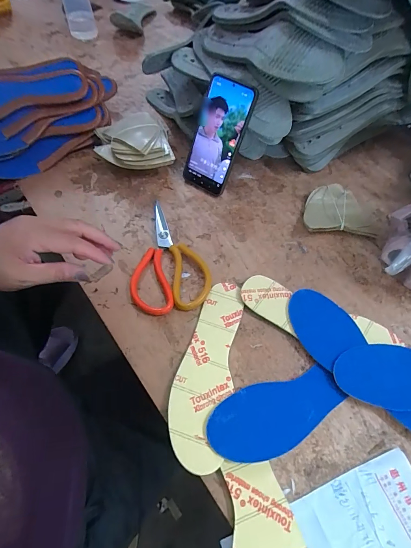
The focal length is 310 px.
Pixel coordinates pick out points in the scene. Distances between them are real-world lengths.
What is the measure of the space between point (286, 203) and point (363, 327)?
236 millimetres

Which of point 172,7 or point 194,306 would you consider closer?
point 194,306

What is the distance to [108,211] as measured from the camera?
19.68 inches

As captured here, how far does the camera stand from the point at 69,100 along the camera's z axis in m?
0.52

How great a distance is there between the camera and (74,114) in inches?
20.95

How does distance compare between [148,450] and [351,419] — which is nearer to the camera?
[351,419]

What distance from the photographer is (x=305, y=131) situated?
500mm

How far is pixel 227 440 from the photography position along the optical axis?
0.32m

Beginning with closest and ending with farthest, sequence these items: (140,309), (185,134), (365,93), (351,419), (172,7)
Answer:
1. (351,419)
2. (140,309)
3. (365,93)
4. (185,134)
5. (172,7)

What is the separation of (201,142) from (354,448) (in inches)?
18.36

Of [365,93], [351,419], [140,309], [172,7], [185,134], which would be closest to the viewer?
[351,419]

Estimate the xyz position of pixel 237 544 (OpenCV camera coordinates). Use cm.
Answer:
(3.0, 24.9, 28.2)

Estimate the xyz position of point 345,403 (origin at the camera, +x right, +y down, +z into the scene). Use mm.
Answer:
(164, 151, 351)

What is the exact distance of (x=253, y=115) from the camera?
466 millimetres

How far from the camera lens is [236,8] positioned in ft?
1.56

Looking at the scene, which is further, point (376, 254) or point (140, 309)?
point (376, 254)

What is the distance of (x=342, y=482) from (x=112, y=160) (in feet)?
1.78

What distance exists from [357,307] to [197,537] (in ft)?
2.71

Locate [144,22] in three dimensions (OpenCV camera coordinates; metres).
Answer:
(-0.152, -0.647, 0.814)

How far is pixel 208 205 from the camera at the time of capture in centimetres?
50.9

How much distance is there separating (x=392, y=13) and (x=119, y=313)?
0.54 m

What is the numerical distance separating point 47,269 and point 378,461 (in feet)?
1.31

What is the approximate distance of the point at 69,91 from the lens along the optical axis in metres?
0.51
